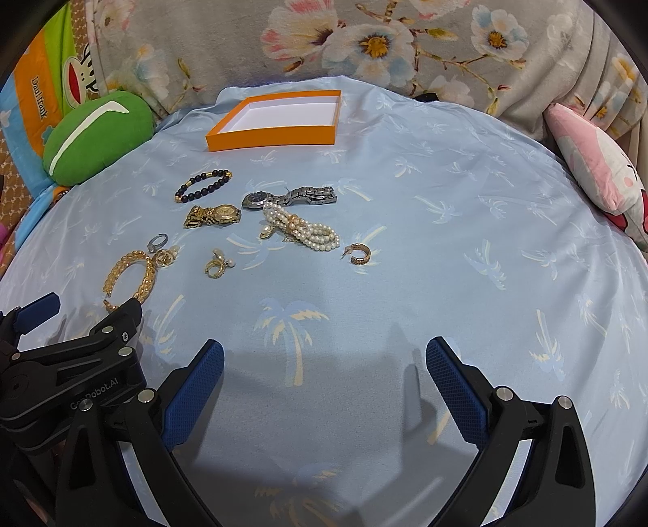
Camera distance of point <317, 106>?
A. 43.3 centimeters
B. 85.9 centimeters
A. 43.3 centimeters
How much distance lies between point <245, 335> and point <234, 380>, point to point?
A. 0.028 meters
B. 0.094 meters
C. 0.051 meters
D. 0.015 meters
A. 0.028 meters
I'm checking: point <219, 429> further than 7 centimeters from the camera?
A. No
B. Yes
B. Yes
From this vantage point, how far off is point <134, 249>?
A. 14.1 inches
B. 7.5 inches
B. 7.5 inches
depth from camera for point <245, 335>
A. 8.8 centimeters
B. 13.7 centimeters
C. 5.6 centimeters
B. 13.7 centimeters
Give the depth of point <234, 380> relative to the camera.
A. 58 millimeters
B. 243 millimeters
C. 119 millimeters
C. 119 millimeters
